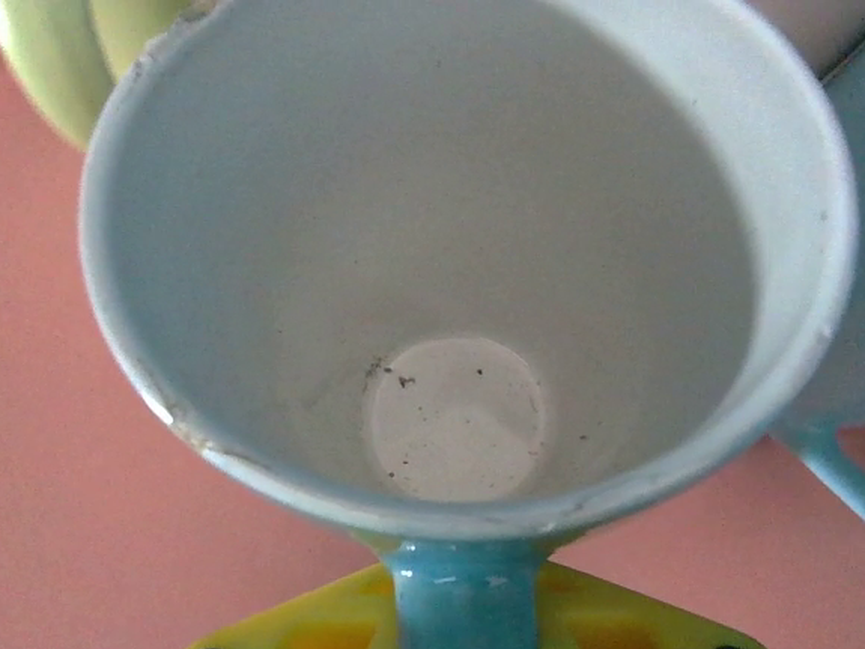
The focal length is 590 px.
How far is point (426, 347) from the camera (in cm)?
14.7
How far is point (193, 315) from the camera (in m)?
0.069
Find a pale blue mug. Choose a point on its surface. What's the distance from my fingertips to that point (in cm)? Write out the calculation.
Where the fingertips would meet: at (466, 586), depth ≈ 9.3 cm
Pale blue mug: at (456, 301), depth ≈ 13.2 cm
Forward = object depth - fingertip depth = 13.2 - 9.3 = 3.9 cm
Right of the fingertips ≈ -0.2 cm
Down from the fingertips ≈ -4.9 cm
Distance = √(forward² + right² + down²) = √(3.9² + (-0.2)² + (-4.9)²) = 6.3 cm
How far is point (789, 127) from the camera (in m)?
0.069
